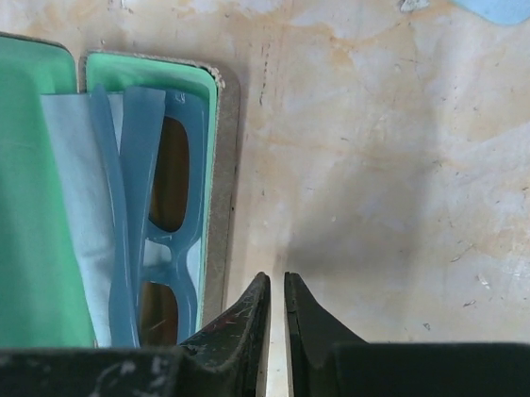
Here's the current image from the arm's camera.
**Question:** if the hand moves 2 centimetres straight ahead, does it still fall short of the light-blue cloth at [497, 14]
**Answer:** yep

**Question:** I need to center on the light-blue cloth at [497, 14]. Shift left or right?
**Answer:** The light-blue cloth at [497, 14] lies to the gripper's right.

